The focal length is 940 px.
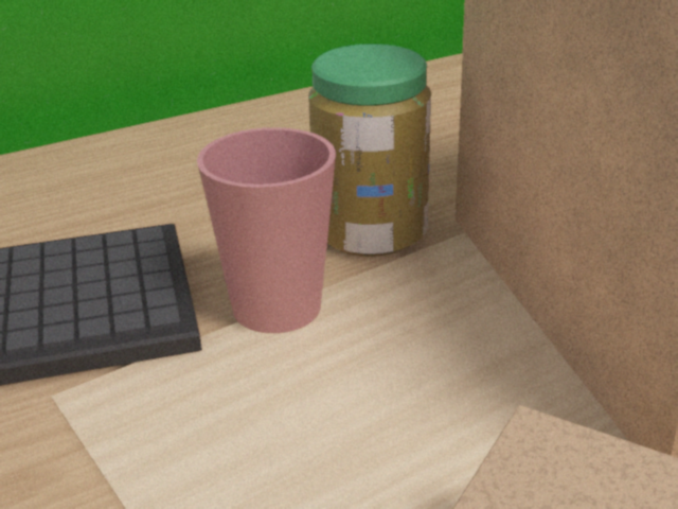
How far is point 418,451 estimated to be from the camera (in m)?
0.448

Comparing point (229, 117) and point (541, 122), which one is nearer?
point (541, 122)

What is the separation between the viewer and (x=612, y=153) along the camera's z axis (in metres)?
0.423

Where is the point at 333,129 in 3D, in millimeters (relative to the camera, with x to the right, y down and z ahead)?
(-3, -74, 561)

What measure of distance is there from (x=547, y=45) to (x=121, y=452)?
0.289 metres

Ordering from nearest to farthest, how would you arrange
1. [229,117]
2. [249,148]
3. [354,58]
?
[249,148], [354,58], [229,117]

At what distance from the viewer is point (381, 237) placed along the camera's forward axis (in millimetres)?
591

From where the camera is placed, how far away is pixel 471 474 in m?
0.434

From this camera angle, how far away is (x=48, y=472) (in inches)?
17.50

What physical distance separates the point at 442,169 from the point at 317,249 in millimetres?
227

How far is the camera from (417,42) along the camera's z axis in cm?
98.4

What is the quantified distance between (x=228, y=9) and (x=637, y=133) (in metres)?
0.546

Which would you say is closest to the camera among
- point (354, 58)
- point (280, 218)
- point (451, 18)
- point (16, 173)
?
point (280, 218)

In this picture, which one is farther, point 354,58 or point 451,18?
point 451,18

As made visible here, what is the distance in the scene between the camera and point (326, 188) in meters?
0.496

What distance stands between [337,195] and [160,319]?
138mm

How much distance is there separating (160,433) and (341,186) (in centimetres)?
19.5

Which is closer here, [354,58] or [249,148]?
[249,148]

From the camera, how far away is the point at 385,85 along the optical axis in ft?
1.781

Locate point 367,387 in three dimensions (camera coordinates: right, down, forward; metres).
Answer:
(0.015, 0.069, 0.490)

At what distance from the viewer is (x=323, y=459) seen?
44.5cm

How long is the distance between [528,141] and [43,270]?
29.7cm

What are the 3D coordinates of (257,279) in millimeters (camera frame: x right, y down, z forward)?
(-44, 14, 509)
